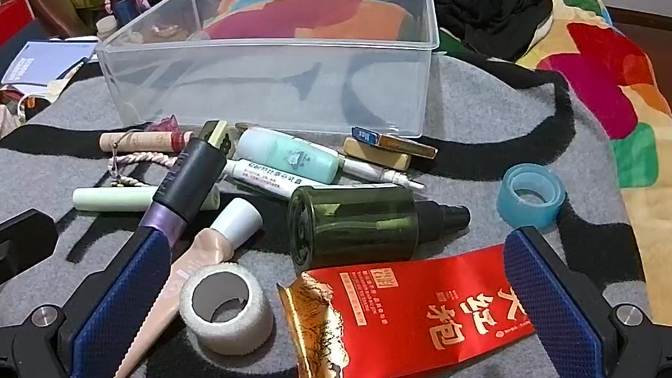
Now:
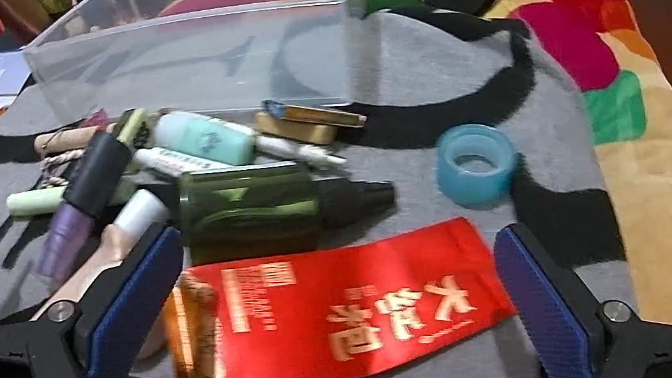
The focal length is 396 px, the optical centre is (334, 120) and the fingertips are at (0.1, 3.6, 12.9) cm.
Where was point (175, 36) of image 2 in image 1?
[241, 53]
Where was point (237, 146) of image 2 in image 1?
[326, 166]
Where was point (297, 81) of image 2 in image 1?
[368, 111]
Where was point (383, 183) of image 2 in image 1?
[459, 208]
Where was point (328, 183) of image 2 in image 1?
[420, 205]
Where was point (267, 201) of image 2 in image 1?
[373, 216]
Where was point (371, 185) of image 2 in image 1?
[450, 209]
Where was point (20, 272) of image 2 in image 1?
[91, 267]
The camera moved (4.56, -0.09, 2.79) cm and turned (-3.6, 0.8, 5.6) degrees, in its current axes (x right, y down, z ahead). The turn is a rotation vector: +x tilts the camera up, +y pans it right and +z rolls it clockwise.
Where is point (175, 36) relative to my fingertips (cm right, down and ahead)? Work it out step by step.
Match in image 1: (241, 53)
Lens distortion: too large to triangulate
Depth by eye ≈ 22.1 cm
Right of the camera ≈ -9.6 cm
Down from the camera ≈ -5.1 cm
Offset = (right, down, depth) - fingertips = (-9.6, -5.1, 22.1) - (0.1, 3.6, 12.9) = (-9.7, -8.7, 9.2) cm
Between the fingers? no
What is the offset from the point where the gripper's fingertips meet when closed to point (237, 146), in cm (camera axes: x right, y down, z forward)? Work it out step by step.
Match in image 1: (326, 166)
Lens distortion: small
With the camera's turn undone = (326, 166) rotated by (3.6, -0.8, -5.6) degrees = (324, 142)
Parallax in x = 324 - 237 = 87 px
Pixels from centre = 324 - 334 = -10 px
Depth = (focal length * move right - pixels from centre * move ahead) / parallax = (396 * 4.56 - (-10) * 2.79) / 87 = (1805.76 - (-27.9)) / 87 = 1833.66 / 87 = 21.1 cm
Right of the camera = (x - centre x) * depth / focal length = (237 - 334) * 21.1 / 396 = -5.2 cm
Down from the camera = (y - centre y) * depth / focal length = (146 - 120) * 21.1 / 396 = 1.4 cm
Offset = (right, down, depth) - fingertips = (-5.2, 1.4, 21.1) - (0.1, 3.6, 12.9) = (-5.3, -2.2, 8.2) cm
Between the fingers? no
